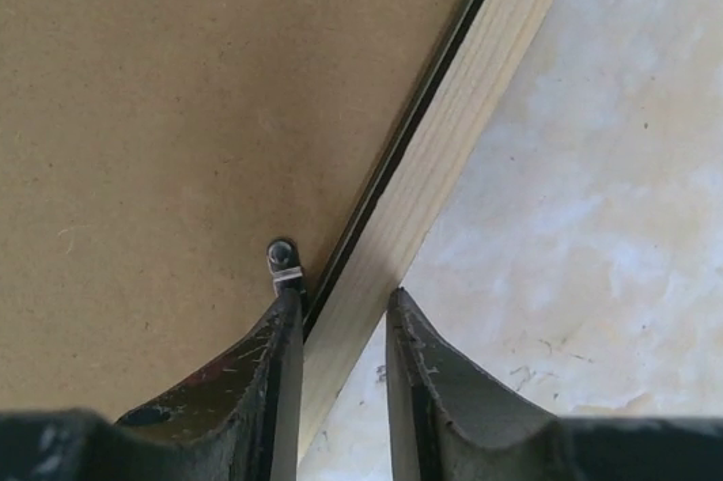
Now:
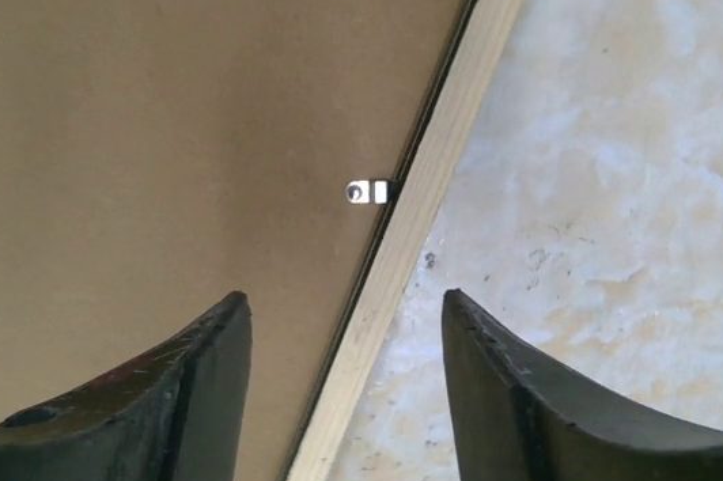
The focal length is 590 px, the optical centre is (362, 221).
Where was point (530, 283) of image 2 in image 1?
hidden
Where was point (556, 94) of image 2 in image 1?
[575, 176]
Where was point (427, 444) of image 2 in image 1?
out of view
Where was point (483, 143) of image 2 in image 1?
[470, 231]
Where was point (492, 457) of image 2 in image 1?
on the gripper
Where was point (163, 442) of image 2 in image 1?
on the gripper
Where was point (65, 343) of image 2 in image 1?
out of view
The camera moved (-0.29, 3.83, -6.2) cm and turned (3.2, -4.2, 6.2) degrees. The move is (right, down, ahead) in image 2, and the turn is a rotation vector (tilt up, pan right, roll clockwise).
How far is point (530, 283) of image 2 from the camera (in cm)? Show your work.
Match in image 1: hidden, so can't triangulate
Depth ~ 24.4 cm
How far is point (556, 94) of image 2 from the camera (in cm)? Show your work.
Match in image 1: (575, 176)
Lens distortion: small
Without the rotation = (575, 176) rotated by (-3.2, 4.2, -6.2) degrees = (620, 182)
Shift in y = 182 - 94 = 88 px
Pixels from centre = 182 - 221 = -39 px
Depth = (focal length * move down - pixels from centre * move ahead) / shift = (590 * 3.83 - (-39) * (-6.2)) / 88 = (2259.7 - 241.8) / 88 = 2017.9 / 88 = 22.9 cm
